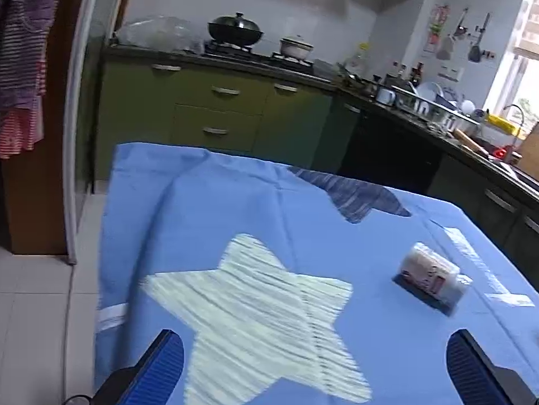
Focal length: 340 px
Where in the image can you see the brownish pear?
I don't see the brownish pear anywhere in the frame.

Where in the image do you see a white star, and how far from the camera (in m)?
[256, 323], 0.28 metres

